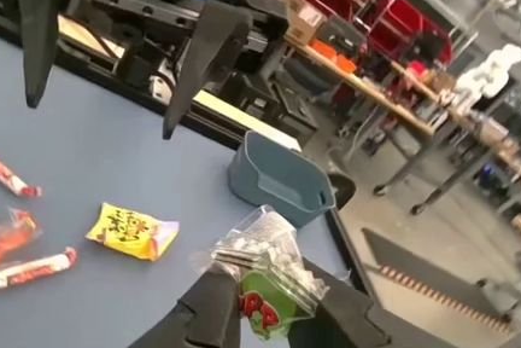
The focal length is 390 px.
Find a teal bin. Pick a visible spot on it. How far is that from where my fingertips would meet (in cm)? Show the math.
Where the fingertips would meet: pixel (260, 266), depth ≈ 10.9 cm
Teal bin: pixel (276, 179), depth ≈ 62.2 cm
Forward = object depth - fingertip depth = 62.2 - 10.9 = 51.3 cm
Right of the fingertips ≈ 7.6 cm
Down from the fingertips ≈ -5.0 cm
Distance = √(forward² + right² + down²) = √(51.3² + 7.6² + (-5.0)²) = 52.1 cm
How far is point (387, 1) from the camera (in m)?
4.229
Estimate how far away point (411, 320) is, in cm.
237.5
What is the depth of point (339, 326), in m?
0.066
